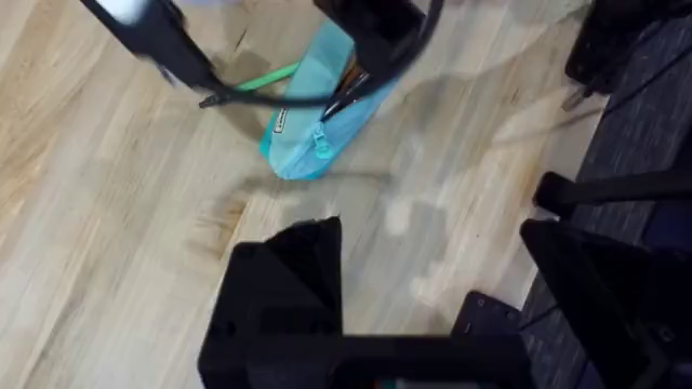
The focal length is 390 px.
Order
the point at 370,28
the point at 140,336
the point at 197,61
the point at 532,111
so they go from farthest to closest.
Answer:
1. the point at 532,111
2. the point at 140,336
3. the point at 370,28
4. the point at 197,61

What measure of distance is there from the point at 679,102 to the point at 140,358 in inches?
70.09

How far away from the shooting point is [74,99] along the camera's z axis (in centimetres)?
45.7

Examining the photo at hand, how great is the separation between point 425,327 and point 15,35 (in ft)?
1.937

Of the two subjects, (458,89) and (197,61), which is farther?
(458,89)

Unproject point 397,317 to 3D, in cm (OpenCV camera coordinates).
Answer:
(6.5, 14.3, 47.5)

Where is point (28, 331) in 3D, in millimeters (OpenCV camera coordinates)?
(-356, 150, 446)

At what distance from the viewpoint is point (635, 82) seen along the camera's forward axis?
54.30 inches

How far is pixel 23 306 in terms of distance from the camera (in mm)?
446

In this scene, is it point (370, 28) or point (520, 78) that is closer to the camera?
point (370, 28)

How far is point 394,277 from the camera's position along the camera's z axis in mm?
477

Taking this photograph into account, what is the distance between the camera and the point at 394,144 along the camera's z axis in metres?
0.483

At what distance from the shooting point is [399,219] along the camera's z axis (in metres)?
0.480

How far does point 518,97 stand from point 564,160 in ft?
0.324

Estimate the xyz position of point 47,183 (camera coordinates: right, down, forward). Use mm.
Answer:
(-340, -18, 452)

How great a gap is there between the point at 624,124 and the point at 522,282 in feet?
3.984

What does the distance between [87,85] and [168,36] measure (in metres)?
0.337

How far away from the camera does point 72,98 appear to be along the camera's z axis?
458 mm

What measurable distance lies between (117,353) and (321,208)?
0.943 ft

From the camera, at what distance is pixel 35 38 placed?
1.498ft

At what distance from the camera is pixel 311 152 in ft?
1.330

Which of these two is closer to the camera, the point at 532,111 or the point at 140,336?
the point at 140,336

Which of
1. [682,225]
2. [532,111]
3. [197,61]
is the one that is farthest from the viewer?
[682,225]
